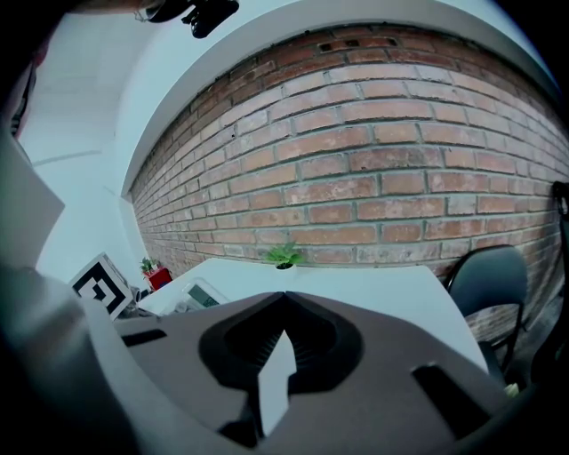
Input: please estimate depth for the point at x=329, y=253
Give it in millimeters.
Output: ~352 millimeters.
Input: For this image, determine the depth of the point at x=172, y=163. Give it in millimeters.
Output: ~524 millimeters.
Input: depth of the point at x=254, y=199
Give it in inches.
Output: ~16 inches.
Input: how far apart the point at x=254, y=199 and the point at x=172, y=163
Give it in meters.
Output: ~0.55 meters.
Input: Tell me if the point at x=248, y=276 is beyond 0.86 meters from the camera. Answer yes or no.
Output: No.
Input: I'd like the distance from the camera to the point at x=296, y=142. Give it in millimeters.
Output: ~302 millimeters.
